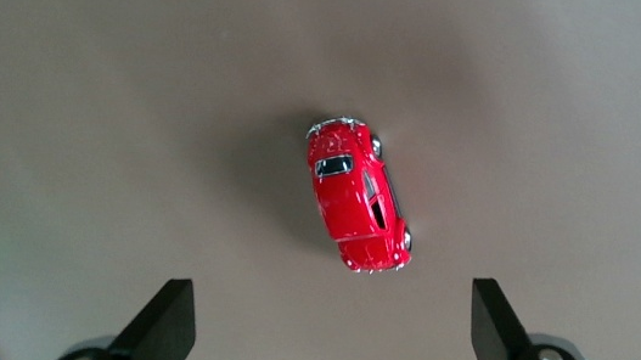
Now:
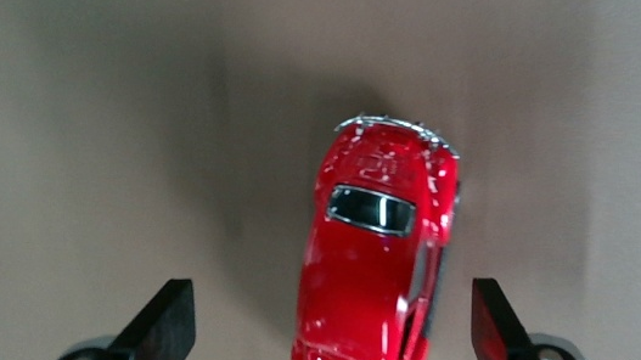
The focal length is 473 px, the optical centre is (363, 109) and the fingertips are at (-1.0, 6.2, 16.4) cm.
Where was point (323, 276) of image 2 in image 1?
[328, 204]
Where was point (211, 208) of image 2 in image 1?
[267, 204]
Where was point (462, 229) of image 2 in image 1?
[389, 155]
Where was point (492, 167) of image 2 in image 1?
[387, 121]
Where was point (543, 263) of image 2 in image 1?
[436, 153]
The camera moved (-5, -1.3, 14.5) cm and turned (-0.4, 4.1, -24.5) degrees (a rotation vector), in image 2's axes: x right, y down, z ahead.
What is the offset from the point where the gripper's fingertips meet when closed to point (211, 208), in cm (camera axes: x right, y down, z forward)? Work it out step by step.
In image 1: (267, 204)
Lens distortion: small
Corrected for the turn = (267, 204) rotated by (0.4, -4.1, 24.5) degrees = (201, 146)
Shift in y = 146 − 208 = -62 px
Pixels from centre = 146 − 109 = 37 px
Depth = (focal length × move down − pixels from centre × move ahead) ÷ shift = (473 × (-1.3) − 37 × 14.5) ÷ (-62) = (-614.9 − 536.5) ÷ (-62) = -1151.4 ÷ (-62) = 18.6 cm
Right of the camera = (x − centre x) × depth ÷ focal length = (211 − 363) × 18.6 ÷ 473 = -6.0 cm
Down from the camera = (y − centre y) × depth ÷ focal length = (208 − 109) × 18.6 ÷ 473 = 3.9 cm
Offset = (right, down, depth) − fingertips = (-6.0, 3.9, 18.6) − (-1.0, 6.2, 16.4) = (-5.0, -2.3, 2.2) cm
Between the fingers? no
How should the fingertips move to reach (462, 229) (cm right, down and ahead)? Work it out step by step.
In image 1: (389, 155)
Lens distortion: small
Corrected for the turn = (389, 155) rotated by (0.4, -4.1, 24.5) degrees = (335, 151)
Shift in x = 335 − 462 = -127 px
Pixels from centre = 335 − 363 = -28 px
Depth = (focal length × move right − pixels from centre × move ahead) ÷ shift = (473 × (-5) − (-28) × 14.5) ÷ (-127) = (-2365 − (-406)) ÷ (-127) = -1959 ÷ (-127) = 15.4 cm
Right of the camera = (x − centre x) × depth ÷ focal length = (462 − 363) × 15.4 ÷ 473 = 3.2 cm
Down from the camera = (y − centre y) × depth ÷ focal length = (229 − 109) × 15.4 ÷ 473 = 3.9 cm
Offset = (right, down, depth) − fingertips = (3.2, 3.9, 15.4) − (-1.0, 6.2, 16.4) = (4.2, -2.3, -1.0) cm
Between the fingers? no
